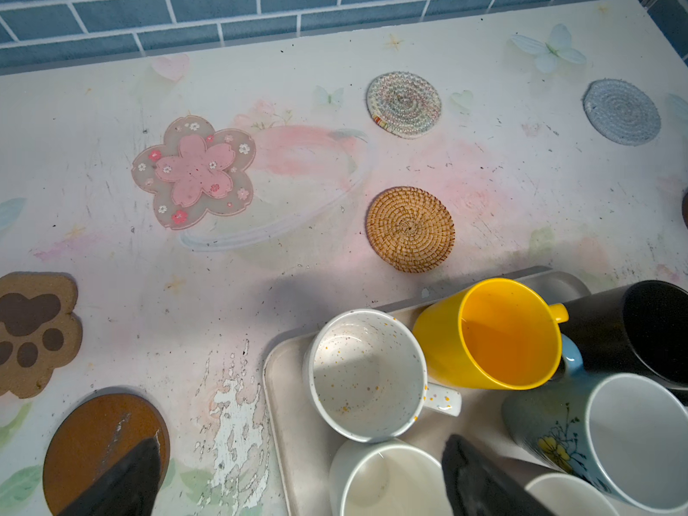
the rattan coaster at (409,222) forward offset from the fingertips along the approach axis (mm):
278
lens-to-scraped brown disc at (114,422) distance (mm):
275
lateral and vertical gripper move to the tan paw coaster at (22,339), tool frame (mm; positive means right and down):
(-289, 103)
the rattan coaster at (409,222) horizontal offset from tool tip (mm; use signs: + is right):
131
